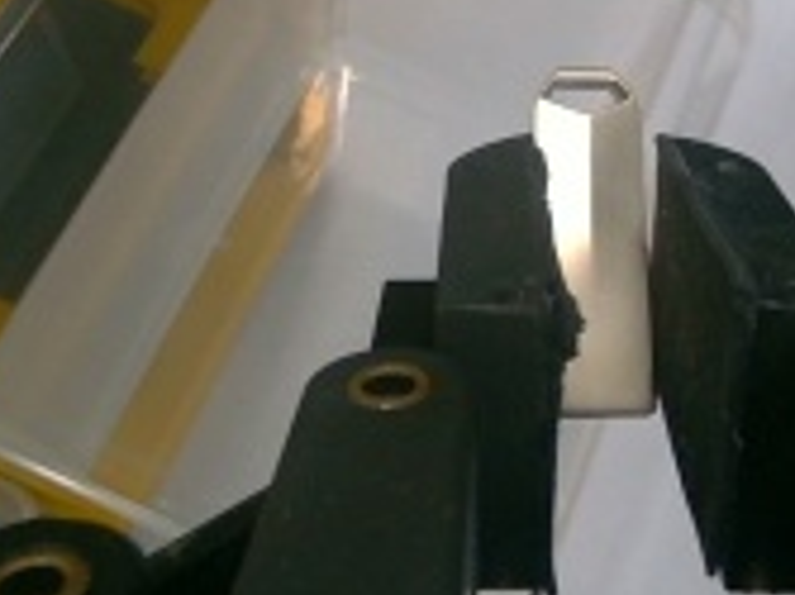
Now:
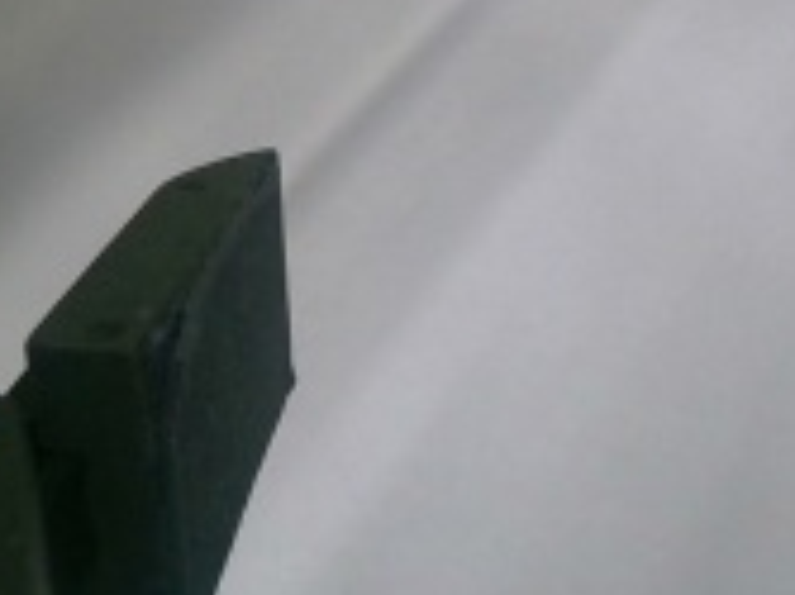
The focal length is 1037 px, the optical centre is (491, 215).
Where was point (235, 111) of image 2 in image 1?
hidden
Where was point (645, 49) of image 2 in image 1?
hidden
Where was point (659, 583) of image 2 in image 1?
out of view
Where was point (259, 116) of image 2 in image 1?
hidden
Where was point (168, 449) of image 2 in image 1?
on the gripper
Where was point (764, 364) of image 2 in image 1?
out of view
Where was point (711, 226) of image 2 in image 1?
out of view
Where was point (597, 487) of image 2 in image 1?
out of view
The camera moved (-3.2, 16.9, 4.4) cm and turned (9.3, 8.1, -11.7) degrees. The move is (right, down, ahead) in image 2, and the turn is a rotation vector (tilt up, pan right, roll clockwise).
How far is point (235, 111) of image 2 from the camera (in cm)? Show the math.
Match in image 1: hidden, so can't triangulate
Depth by eye: about 24.6 cm
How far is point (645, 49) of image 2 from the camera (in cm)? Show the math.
Match in image 1: hidden, so can't triangulate
Depth by eye: about 30.2 cm
